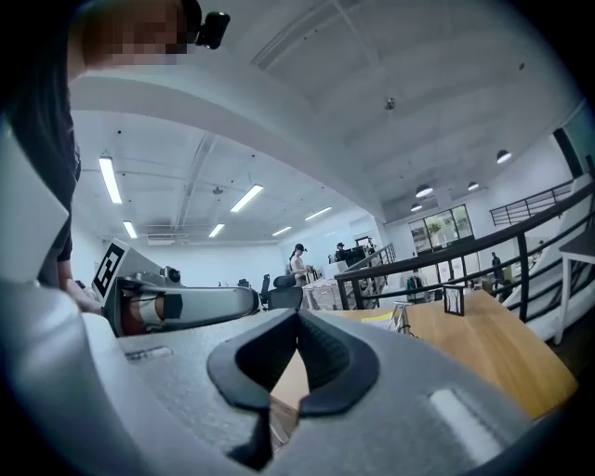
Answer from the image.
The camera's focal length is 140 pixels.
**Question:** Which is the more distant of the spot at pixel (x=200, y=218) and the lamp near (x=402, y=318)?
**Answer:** The spot at pixel (x=200, y=218), it's more distant.

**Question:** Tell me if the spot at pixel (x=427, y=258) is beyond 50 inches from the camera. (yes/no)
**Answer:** no

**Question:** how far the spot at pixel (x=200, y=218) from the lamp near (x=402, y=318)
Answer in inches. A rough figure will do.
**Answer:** roughly 215 inches

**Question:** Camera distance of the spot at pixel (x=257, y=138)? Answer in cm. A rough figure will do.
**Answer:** Depth: 90 centimeters.

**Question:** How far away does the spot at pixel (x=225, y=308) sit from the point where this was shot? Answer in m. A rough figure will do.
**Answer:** The depth is 0.10 meters.

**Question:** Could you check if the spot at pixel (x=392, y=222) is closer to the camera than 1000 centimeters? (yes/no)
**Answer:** yes

